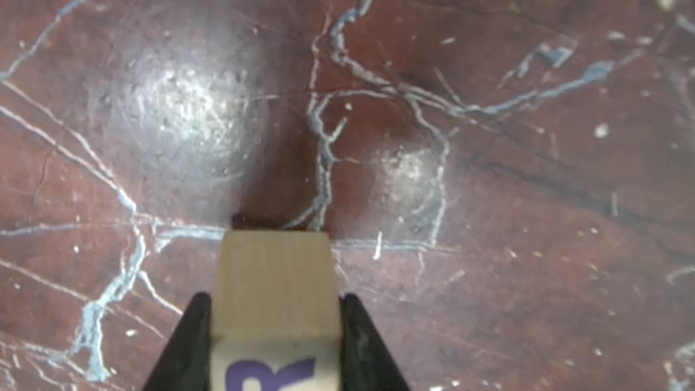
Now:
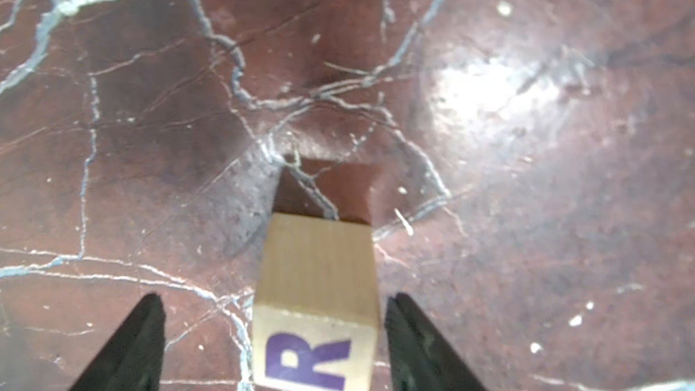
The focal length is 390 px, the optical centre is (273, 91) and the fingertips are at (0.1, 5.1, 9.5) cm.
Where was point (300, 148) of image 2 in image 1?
[345, 127]
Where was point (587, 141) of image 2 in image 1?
[561, 266]
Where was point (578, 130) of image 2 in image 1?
[564, 255]
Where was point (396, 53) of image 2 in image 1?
[498, 105]
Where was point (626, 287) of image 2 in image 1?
[490, 382]
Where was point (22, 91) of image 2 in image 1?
out of view
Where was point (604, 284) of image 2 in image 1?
[478, 373]
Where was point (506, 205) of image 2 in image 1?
[466, 279]
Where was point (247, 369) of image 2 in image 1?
[111, 294]
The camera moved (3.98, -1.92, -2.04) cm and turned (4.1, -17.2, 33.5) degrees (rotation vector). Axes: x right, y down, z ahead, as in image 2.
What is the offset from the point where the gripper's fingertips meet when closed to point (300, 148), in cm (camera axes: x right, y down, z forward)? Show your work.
In image 1: (345, 127)
Lens distortion: small
Corrected for the turn = (345, 127) rotated by (-4.1, 17.2, -33.5) degrees = (489, 72)
Shift in x = 489 - 300 = 189 px
Pixels from centre = 489 - 273 = 216 px
Depth = (focal length · move right - pixels from centre · move ahead) / shift = (390 · 3.98 - 216 · (-2.04)) / 189 = (1552.2 - (-440.64)) / 189 = 1992.84 / 189 = 10.5 cm
Right of the camera = (x - centre x) · depth / focal length = (300 - 273) · 10.5 / 390 = 0.7 cm
Down from the camera = (y - centre y) · depth / focal length = (148 - 91) · 10.5 / 390 = 1.5 cm
Offset = (right, down, depth) - fingertips = (0.7, 1.5, 10.5) - (0.1, 5.1, 9.5) = (0.6, -3.6, 1.0) cm
Between the fingers? no
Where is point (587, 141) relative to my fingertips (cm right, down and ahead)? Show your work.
In image 1: (561, 266)
Lens distortion: small
Corrected for the turn = (561, 266) rotated by (-4.1, 17.2, -33.5) degrees = (903, 61)
Shift in x = 903 - 587 = 316 px
Pixels from centre = 903 - 273 = 630 px
Depth = (focal length · move right - pixels from centre · move ahead) / shift = (390 · 3.98 - 630 · (-2.04)) / 316 = (1552.2 - (-1285.2)) / 316 = 2837.4 / 316 = 9.0 cm
Right of the camera = (x - centre x) · depth / focal length = (587 - 273) · 9.0 / 390 = 7.2 cm
Down from the camera = (y - centre y) · depth / focal length = (141 - 91) · 9.0 / 390 = 1.2 cm
Offset = (right, down, depth) - fingertips = (7.2, 1.2, 9.0) - (0.1, 5.1, 9.5) = (7.1, -3.9, -0.5) cm
Between the fingers? no
